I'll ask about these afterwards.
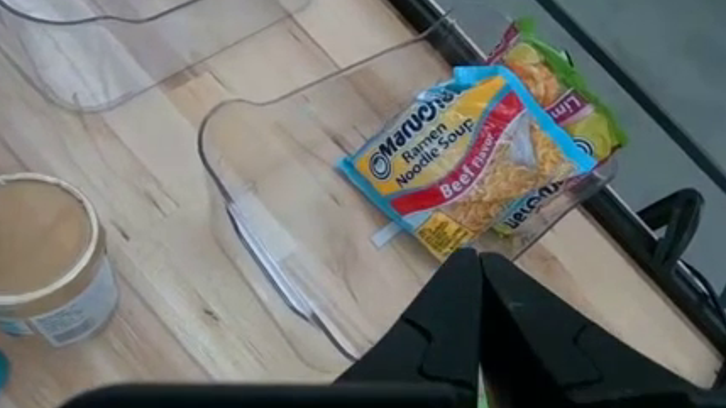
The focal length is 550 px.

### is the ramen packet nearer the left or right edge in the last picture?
Right

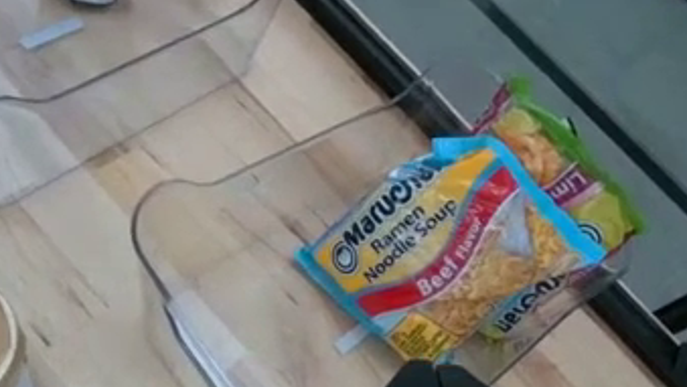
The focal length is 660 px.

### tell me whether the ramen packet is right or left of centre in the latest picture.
Right

